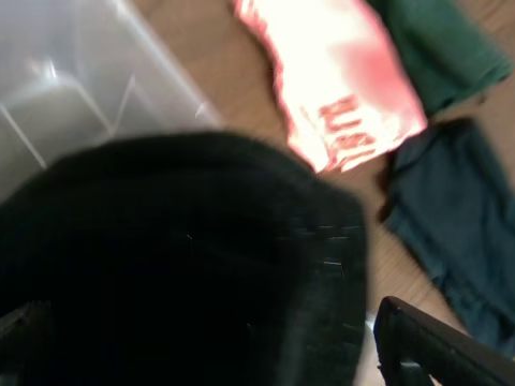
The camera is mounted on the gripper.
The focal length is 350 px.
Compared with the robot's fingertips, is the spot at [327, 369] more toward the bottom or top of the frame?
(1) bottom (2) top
(1) bottom
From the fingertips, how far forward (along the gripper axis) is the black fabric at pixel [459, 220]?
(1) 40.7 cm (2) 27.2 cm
(2) 27.2 cm
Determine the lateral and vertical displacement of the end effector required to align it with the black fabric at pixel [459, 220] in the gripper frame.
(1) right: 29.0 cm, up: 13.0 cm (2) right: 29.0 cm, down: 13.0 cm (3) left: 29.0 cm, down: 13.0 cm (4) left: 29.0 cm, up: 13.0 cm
(2) right: 29.0 cm, down: 13.0 cm
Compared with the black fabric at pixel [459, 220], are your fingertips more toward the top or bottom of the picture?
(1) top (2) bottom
(2) bottom
